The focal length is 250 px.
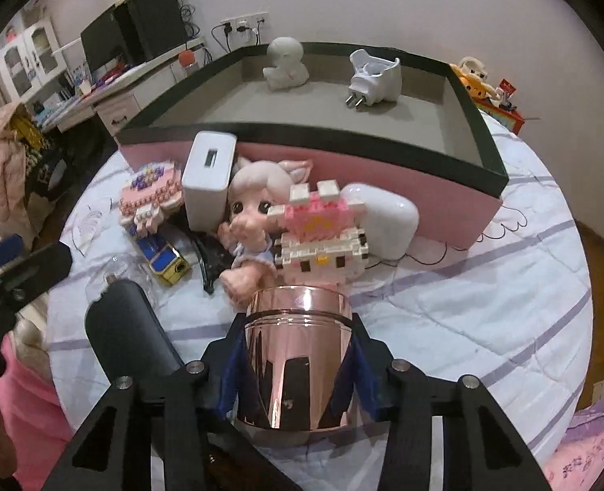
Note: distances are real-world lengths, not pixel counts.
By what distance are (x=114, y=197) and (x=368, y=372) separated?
255mm

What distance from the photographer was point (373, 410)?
0.062 metres

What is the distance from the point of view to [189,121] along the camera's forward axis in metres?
0.235

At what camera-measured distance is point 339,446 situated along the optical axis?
8.3cm

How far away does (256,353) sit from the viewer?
3.39 inches

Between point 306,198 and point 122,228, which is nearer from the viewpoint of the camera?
point 306,198

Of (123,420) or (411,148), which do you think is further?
(411,148)

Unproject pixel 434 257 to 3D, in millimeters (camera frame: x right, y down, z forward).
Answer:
(79, 6, 133)

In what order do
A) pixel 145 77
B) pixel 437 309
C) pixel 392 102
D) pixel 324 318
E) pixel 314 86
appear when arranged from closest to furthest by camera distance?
1. pixel 324 318
2. pixel 437 309
3. pixel 392 102
4. pixel 314 86
5. pixel 145 77

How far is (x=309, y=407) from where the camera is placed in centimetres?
7.3

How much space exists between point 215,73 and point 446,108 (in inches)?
10.87

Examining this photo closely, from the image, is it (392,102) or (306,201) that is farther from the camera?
(392,102)

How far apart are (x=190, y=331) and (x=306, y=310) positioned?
7.3 cm

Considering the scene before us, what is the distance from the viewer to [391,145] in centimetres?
10.5

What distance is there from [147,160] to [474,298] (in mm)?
255

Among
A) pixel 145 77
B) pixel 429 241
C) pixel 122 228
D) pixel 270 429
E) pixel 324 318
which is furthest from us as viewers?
pixel 145 77

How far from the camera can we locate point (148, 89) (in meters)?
0.715

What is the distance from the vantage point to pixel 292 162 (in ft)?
0.401

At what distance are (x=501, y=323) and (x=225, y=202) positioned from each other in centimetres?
17.0

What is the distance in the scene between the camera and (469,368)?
94 millimetres

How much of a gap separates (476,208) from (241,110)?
0.812ft

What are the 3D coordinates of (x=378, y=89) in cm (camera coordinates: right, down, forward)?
(7.7, -15.7, 20.5)

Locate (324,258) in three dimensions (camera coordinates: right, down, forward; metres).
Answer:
(0.010, 0.006, 0.108)
